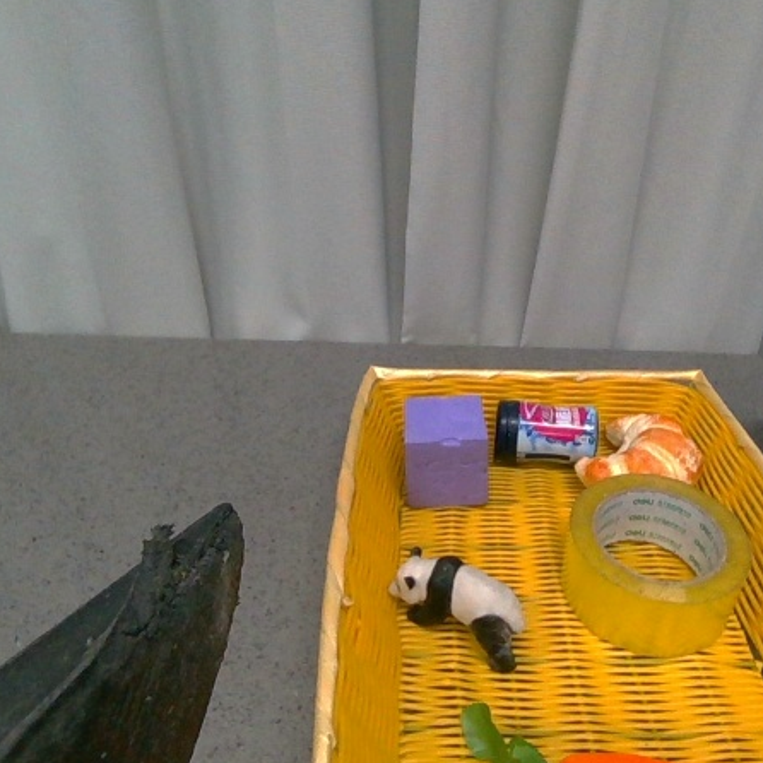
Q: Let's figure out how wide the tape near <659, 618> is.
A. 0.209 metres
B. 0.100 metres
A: B. 0.100 metres
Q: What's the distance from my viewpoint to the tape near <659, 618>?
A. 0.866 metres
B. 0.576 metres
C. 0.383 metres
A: C. 0.383 metres
